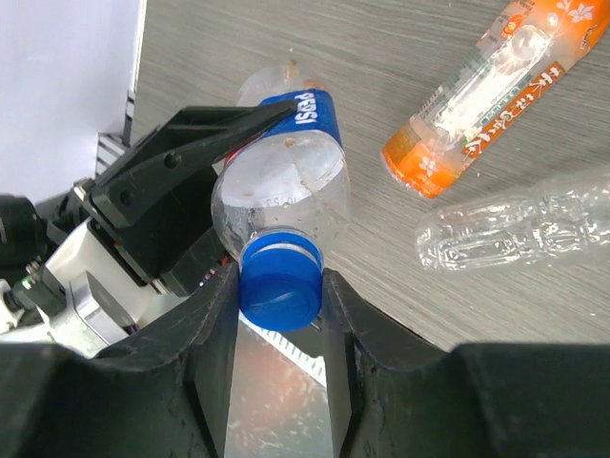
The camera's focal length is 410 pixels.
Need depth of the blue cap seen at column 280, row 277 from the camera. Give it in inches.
5.5 in
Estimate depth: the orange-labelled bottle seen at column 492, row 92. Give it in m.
0.294 m
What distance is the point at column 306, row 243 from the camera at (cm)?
15.5 cm
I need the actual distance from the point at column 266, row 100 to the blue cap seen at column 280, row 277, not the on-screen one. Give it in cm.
15.7 cm
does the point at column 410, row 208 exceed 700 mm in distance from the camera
no
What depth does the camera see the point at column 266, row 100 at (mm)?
260 mm
